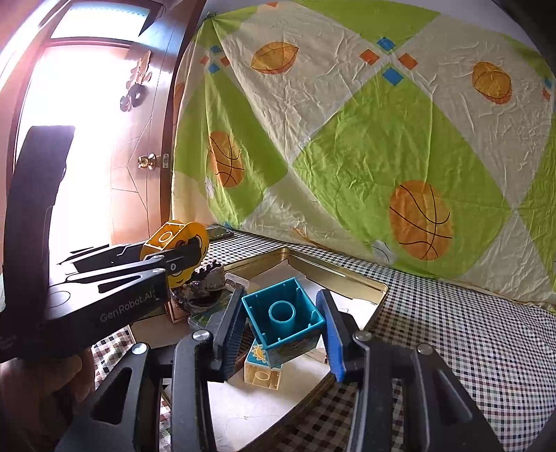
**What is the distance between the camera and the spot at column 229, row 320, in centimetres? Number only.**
8.7

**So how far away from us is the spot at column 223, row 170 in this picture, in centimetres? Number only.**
56.5

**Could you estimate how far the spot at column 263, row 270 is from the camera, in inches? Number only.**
14.0

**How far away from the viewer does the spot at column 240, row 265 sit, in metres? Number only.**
0.312

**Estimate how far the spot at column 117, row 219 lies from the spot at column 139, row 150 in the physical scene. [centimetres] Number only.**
49.8

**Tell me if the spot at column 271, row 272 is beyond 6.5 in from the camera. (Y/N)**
Y

